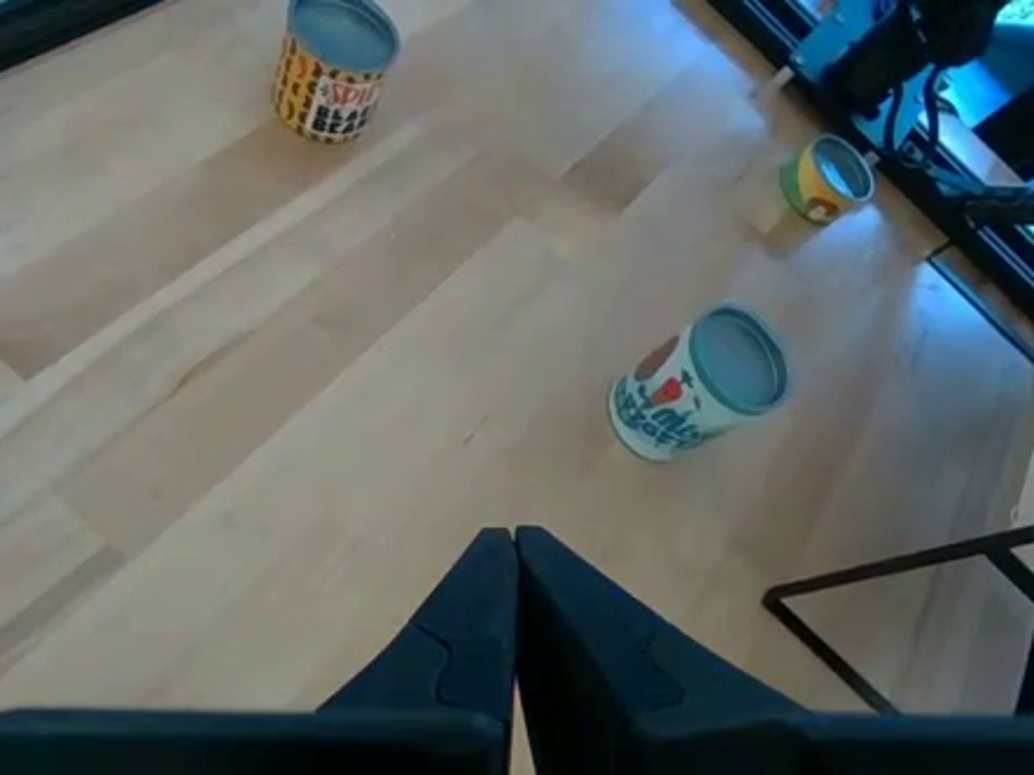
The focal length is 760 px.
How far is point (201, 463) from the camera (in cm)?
36.4
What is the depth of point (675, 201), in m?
0.563
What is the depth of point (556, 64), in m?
0.570
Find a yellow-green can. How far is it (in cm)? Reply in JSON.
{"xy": [341, 45], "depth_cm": 41.9}
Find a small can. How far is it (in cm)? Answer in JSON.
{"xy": [710, 381], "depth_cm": 39.9}
